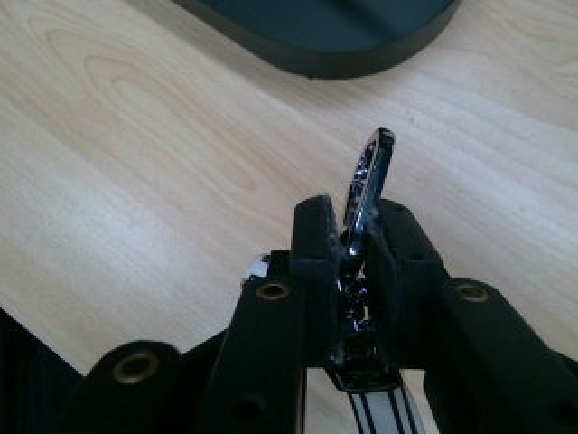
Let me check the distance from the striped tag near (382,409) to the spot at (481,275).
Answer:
About 13.5 centimeters.
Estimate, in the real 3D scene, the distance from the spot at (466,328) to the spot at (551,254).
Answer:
About 16.9 centimeters.
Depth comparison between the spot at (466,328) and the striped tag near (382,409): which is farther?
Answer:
The striped tag near (382,409).
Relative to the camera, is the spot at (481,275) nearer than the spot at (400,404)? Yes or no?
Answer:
No.
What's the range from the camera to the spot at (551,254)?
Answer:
About 19.2 centimeters.
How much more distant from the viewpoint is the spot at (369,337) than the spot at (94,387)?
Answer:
About 3.1 centimeters.
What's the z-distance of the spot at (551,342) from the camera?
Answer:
About 18.9 centimeters.
